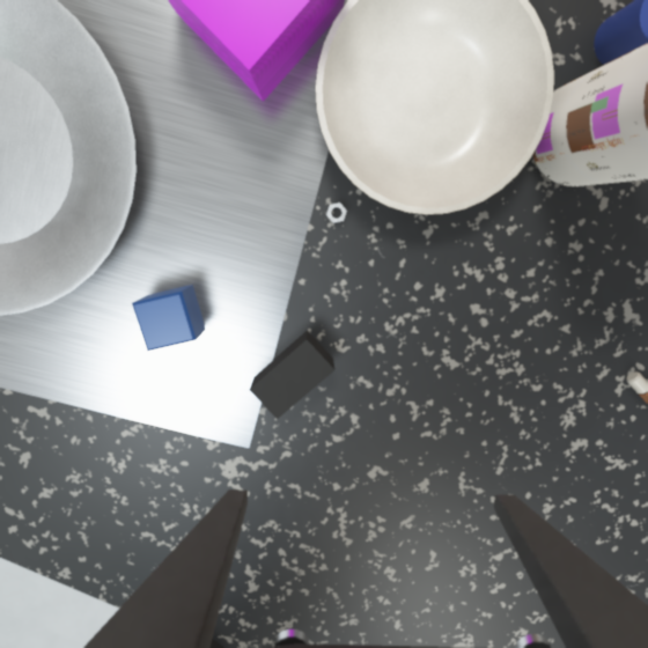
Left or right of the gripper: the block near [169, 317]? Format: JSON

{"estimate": "left"}

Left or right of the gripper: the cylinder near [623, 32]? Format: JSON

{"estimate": "right"}

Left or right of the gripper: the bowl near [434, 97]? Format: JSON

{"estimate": "right"}

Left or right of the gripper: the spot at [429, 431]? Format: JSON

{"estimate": "right"}

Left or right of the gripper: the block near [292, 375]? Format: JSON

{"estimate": "left"}

